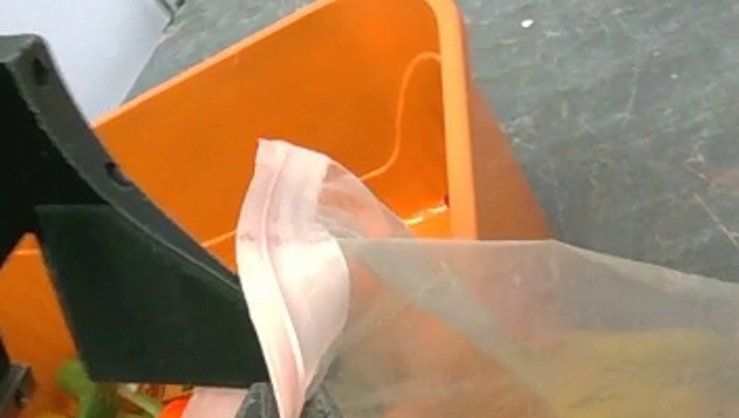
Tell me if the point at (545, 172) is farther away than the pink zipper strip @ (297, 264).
Yep.
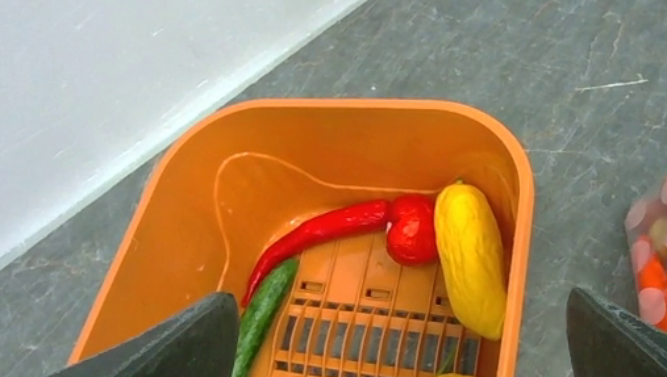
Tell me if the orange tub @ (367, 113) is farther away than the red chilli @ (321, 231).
Nope.
